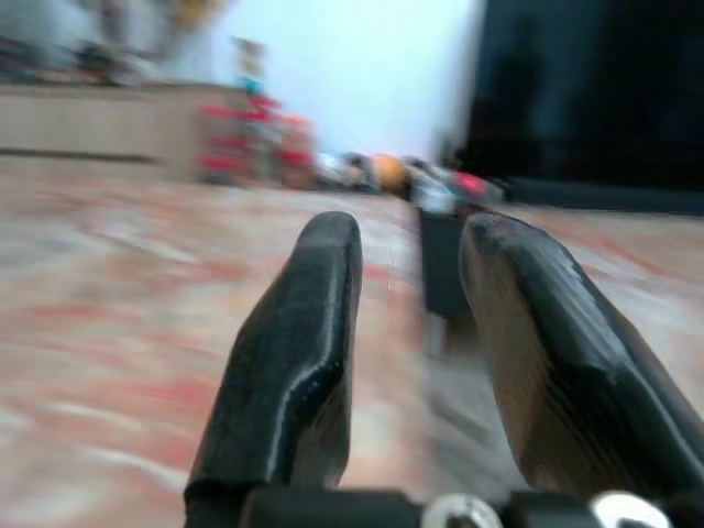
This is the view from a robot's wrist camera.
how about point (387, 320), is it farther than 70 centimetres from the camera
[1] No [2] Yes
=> 1
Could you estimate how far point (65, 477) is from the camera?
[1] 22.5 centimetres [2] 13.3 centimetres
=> 1
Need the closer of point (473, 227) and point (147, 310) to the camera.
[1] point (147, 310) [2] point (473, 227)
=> 2
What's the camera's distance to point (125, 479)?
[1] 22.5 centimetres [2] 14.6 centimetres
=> 1
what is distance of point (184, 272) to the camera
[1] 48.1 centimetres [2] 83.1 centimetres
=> 1
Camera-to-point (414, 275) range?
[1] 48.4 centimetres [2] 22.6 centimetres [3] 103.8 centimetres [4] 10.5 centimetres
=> 1
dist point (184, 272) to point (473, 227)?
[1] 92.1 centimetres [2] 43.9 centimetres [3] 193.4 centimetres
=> 2
